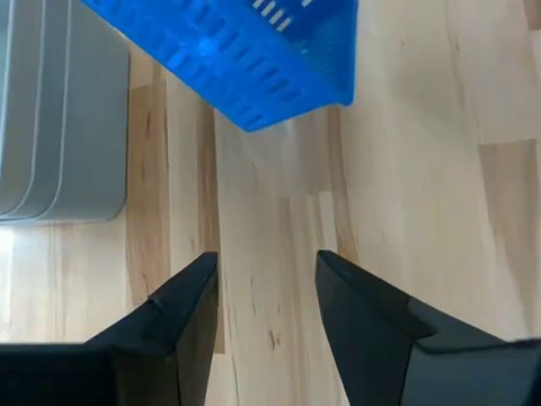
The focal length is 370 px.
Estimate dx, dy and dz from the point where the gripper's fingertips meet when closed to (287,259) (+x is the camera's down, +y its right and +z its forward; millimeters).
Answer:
(21, 12, 157)

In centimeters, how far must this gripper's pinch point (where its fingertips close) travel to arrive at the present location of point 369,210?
16.3

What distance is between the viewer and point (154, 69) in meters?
0.320

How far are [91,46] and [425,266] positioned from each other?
0.291 m

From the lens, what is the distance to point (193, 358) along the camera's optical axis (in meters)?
0.069

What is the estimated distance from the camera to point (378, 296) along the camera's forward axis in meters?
0.078

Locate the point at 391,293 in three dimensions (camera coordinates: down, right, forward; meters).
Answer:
(0.019, 0.025, 0.079)

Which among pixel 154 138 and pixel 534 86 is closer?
pixel 534 86

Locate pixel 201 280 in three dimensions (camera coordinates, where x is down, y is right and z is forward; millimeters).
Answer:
(18, -16, 83)

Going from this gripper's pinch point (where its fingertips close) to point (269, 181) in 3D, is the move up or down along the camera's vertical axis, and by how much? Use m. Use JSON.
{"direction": "up", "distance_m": 0.037}

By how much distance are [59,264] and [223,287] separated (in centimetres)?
16.5

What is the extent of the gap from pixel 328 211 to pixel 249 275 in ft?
0.246

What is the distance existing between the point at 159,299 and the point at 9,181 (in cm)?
18.0

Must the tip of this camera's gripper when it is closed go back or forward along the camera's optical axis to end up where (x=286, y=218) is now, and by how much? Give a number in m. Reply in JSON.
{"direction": "forward", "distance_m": 0.162}

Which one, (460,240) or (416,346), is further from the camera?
(460,240)

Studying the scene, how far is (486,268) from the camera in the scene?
0.772ft

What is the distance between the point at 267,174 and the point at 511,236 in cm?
16.1

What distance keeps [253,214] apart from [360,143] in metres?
0.093

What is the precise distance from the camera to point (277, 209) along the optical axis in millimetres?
274

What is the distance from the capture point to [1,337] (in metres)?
0.326

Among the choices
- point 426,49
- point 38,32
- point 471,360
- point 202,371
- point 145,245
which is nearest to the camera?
point 471,360

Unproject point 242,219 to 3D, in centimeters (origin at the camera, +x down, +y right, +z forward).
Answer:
(1.3, -2.2, 28.0)

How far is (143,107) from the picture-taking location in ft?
1.044

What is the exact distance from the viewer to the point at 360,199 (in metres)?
0.260

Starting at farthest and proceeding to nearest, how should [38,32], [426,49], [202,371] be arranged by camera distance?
1. [426,49]
2. [38,32]
3. [202,371]

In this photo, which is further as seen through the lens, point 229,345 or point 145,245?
point 145,245

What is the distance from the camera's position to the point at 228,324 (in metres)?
0.272
